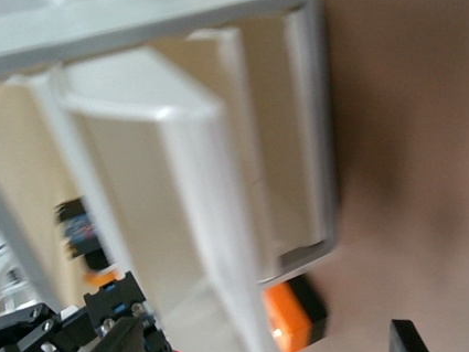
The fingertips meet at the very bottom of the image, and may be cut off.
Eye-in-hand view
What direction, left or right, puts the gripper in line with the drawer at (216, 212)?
The drawer at (216, 212)? left.

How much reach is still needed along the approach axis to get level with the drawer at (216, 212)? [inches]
3.4in.

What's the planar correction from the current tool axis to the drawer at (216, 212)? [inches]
Move the gripper 1.3in to the left and 1.5in up.

